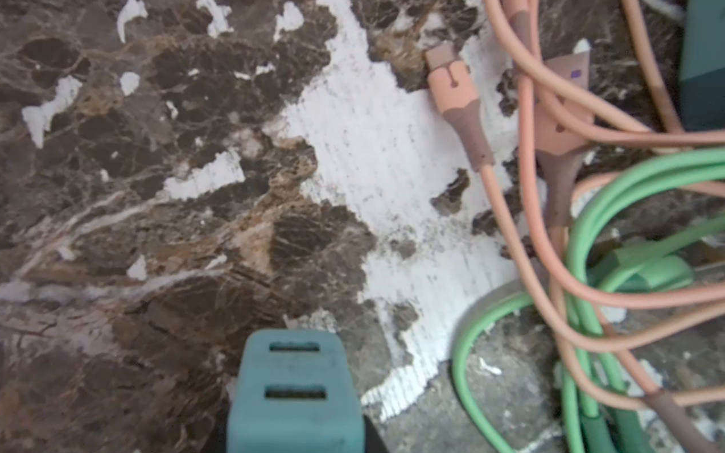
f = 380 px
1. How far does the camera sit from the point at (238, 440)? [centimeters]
About 6.7 centimeters from the camera.
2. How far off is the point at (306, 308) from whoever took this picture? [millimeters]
Estimated at 115 millimeters.
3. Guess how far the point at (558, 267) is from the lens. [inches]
Maybe 4.5 inches.
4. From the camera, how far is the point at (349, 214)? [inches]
That's 4.7 inches.
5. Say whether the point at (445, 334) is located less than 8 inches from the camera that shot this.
yes
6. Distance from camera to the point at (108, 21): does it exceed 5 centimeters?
yes
